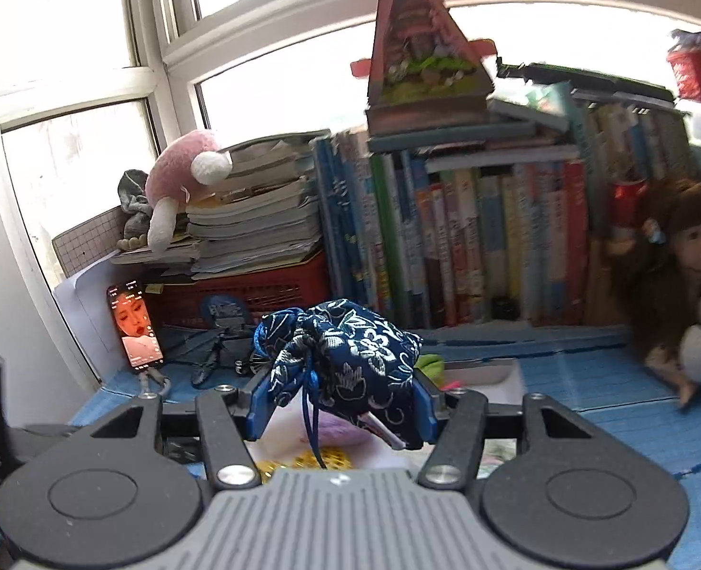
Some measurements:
**i need the depth for the navy floral pouch at [345, 361]**
117 millimetres.

**The spot at [568, 243] and the spot at [97, 298]: which one is nearer to the camera?**
The spot at [568, 243].

**Find the depth of the spot at [238, 368].**
486 millimetres.

